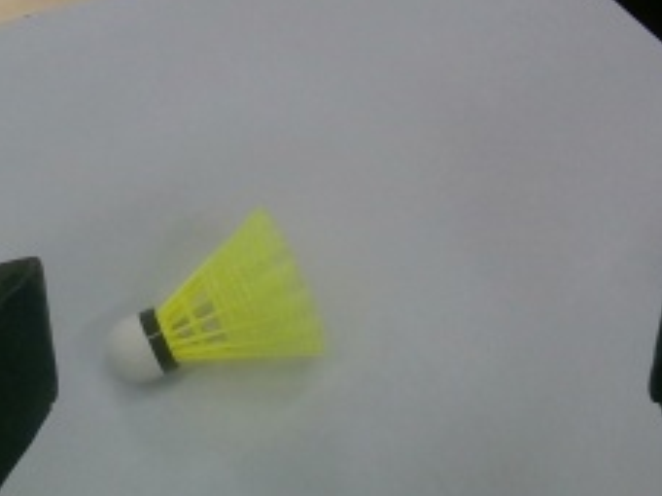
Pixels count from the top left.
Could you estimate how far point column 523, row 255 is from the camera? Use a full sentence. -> Point column 523, row 255 sits 0.349 m from the camera.
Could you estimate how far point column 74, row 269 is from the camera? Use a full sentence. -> Point column 74, row 269 sits 0.267 m from the camera.
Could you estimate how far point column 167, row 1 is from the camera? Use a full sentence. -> Point column 167, row 1 sits 0.357 m from the camera.
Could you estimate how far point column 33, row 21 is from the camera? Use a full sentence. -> Point column 33, row 21 sits 0.320 m from the camera.
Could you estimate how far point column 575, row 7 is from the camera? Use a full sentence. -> Point column 575, row 7 sits 0.479 m from the camera.
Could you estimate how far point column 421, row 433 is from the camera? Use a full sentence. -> Point column 421, row 433 sits 0.282 m from the camera.
